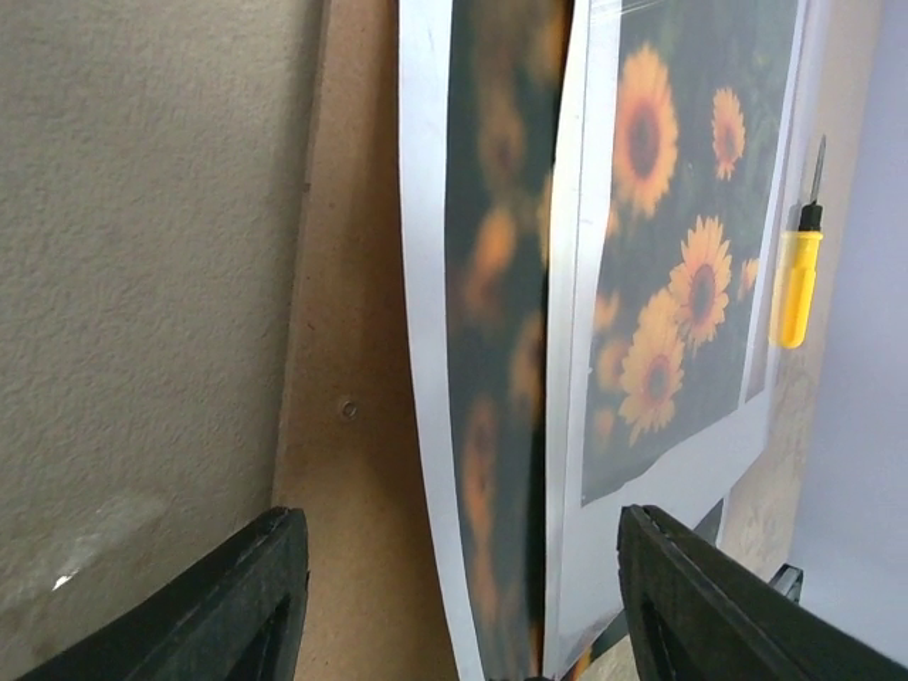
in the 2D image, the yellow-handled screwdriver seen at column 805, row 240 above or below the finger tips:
above
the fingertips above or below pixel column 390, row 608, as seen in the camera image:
above
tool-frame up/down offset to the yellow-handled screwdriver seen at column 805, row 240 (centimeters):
2.9 down
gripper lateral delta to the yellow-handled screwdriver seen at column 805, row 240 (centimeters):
24.0 to the right
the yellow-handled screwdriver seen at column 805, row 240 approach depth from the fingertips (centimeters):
30.7
